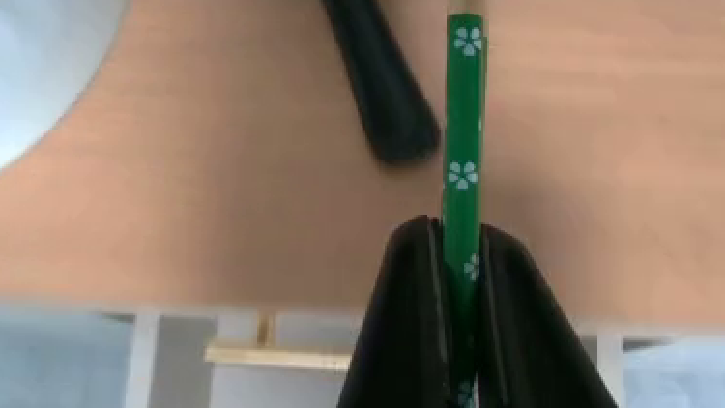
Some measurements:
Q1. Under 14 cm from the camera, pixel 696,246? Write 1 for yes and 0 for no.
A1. 0

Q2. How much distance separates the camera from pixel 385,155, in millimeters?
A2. approximately 218 mm

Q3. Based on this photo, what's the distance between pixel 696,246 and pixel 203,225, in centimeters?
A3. approximately 17.0 cm

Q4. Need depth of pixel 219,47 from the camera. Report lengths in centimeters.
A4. approximately 24.0 cm

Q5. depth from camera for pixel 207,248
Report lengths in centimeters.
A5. approximately 21.7 cm

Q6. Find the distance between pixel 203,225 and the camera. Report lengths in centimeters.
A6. approximately 22.0 cm

